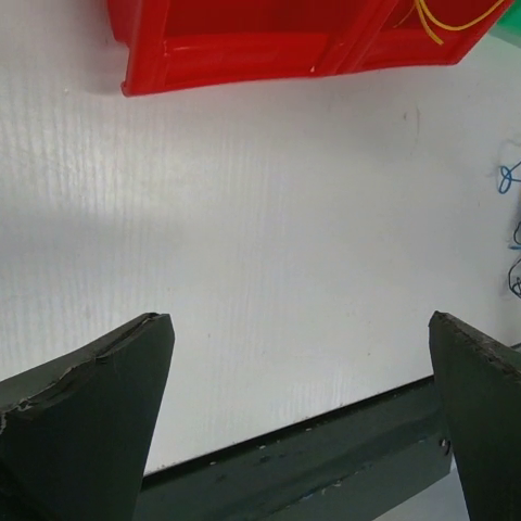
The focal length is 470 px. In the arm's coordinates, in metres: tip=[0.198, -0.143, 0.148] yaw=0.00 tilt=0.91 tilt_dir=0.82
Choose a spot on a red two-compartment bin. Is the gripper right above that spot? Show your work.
Red two-compartment bin: at (203, 42)
Going straight down, the gripper lands at: (133, 254)
Offset right in the image ~ 0.018 m
Offset up in the image ~ 0.097 m
Image right, in the arm's axes = (cos(yaw), sin(yaw)) = (cos(0.00), sin(0.00)) = (1.000, 0.000)
Image up, in the arm's axes = (-sin(yaw), cos(yaw)) = (0.000, 1.000)
Move = offset right * image right + offset up * image up = 0.018 * (1.000, 0.000) + 0.097 * (0.000, 1.000) = (0.018, 0.097) m
Target = tip + move = (0.198, -0.143) + (0.018, 0.097) = (0.216, -0.046) m
Length of the move = sqrt(0.018**2 + 0.097**2) = 0.099 m
Lined up (within 0.02 m)? 0.099 >= 0.02, so no
